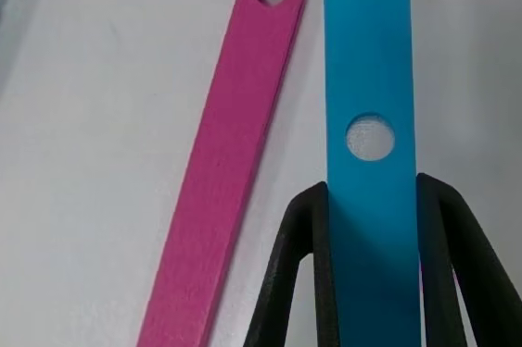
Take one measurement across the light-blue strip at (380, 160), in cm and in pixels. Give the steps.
Physical span: about 1.8 cm
Edges: (327, 162), (415, 159)
Span in the image = sqrt((415 - 327)^2 + (162 - 159)^2) = 88 px
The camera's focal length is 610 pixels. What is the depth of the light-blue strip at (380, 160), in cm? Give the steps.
Depth = focal length * physical span / span in the image = 610 * 1.8 / 88 = 12.5 cm
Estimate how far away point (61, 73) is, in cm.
18.0
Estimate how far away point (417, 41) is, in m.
0.172
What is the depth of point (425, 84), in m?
0.172
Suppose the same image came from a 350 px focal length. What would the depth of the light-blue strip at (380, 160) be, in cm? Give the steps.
Depth = focal length * physical span / span in the image = 350 * 1.8 / 88 = 7.2 cm
